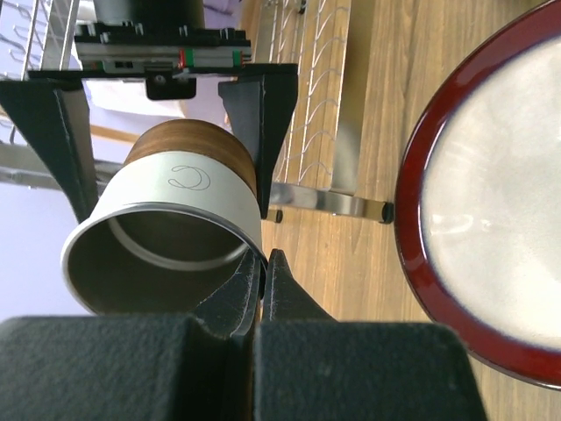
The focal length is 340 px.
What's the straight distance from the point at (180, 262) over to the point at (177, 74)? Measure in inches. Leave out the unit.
3.6

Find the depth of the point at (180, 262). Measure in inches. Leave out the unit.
6.8

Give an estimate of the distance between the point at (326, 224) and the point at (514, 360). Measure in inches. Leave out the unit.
11.6

